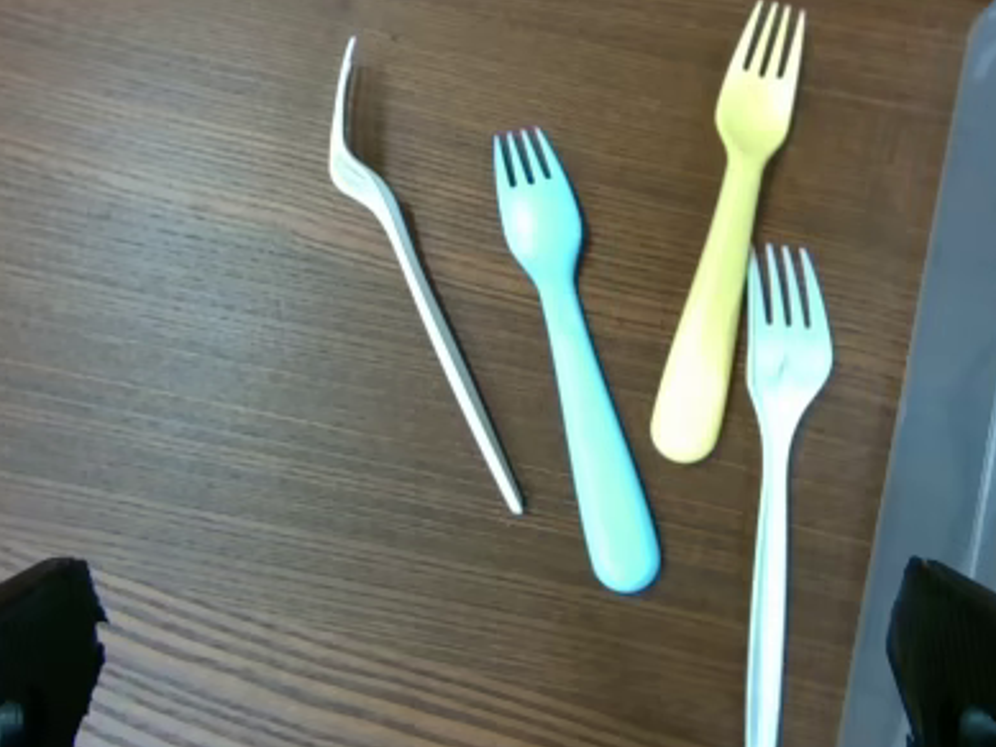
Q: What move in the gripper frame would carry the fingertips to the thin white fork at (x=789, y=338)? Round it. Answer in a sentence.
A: It's 0.09 metres to the right, 0.05 metres down and 0.16 metres forward.
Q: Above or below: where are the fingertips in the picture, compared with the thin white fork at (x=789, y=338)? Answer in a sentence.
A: In the picture, the fingertips are below the thin white fork at (x=789, y=338).
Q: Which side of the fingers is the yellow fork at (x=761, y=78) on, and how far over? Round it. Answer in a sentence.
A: Seen from the wrist camera, the yellow fork at (x=761, y=78) is offset from the fingertips by 0.09 metres to the right.
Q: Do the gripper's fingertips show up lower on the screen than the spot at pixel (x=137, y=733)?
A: Nope.
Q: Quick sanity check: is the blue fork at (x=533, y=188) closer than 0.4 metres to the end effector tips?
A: Yep
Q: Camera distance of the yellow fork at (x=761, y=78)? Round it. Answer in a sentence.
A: From the look of it, the yellow fork at (x=761, y=78) is 0.29 metres from the camera.
